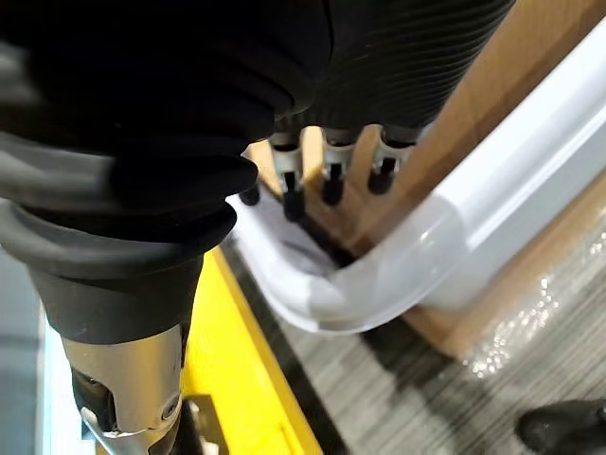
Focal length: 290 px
- greater camera distance (the brushed silver cylinder @ <124, 374>, the point at <589, 425>): the point at <589, 425>
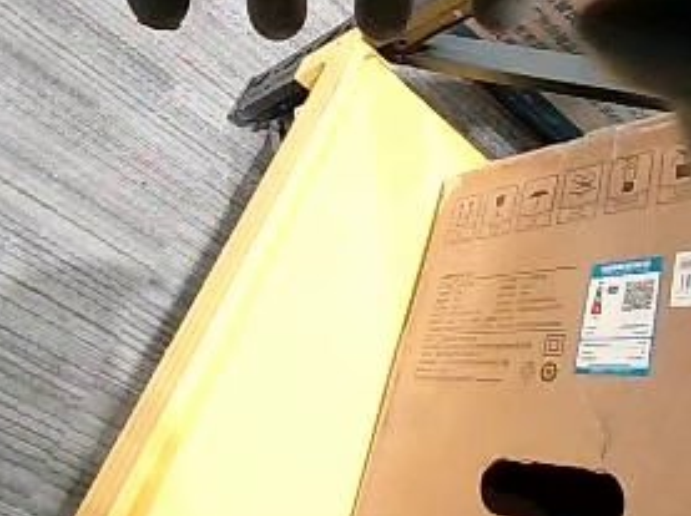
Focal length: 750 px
- greater camera distance (the box @ <572, 387>, the point at <41, 13>): the point at <41, 13>
